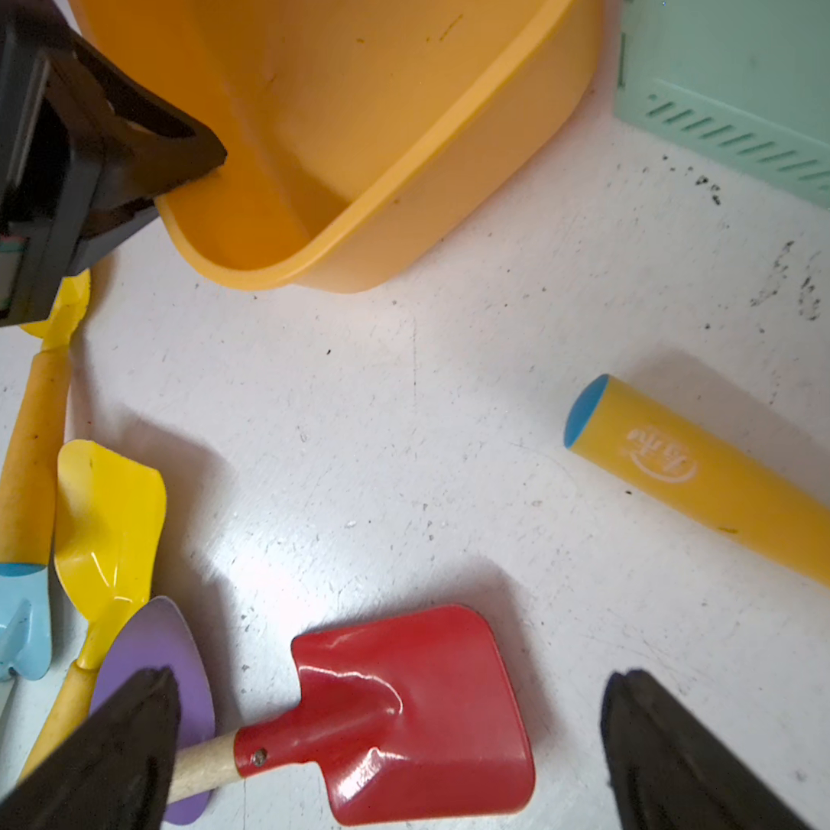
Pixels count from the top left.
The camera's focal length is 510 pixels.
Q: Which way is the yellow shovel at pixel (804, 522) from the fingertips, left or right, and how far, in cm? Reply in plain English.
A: Seen from the wrist camera, the yellow shovel at pixel (804, 522) is offset from the fingertips by 11.2 cm to the right.
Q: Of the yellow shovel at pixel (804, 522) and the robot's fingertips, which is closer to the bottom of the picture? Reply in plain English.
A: The robot's fingertips are nearer the bottom of the picture than the yellow shovel at pixel (804, 522).
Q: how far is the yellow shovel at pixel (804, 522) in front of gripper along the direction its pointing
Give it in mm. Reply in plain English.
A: Moving straight along its axis, the tool tip reaches the level of the yellow shovel at pixel (804, 522) after 54 mm.
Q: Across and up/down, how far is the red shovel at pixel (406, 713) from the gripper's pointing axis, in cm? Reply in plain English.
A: The in-plane displacement from the gripper axis to the red shovel at pixel (406, 713) amounts to 0.1 cm to the right and 9.4 cm down.
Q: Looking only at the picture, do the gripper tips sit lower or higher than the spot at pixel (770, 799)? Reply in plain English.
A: In the picture, the gripper tips appear higher than the spot at pixel (770, 799).
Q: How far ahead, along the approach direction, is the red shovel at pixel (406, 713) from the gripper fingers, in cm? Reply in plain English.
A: Projected onto the approach axis, the distance from the fingertips to the red shovel at pixel (406, 713) comes to 6.3 cm.
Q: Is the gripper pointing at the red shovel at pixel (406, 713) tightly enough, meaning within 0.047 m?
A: No
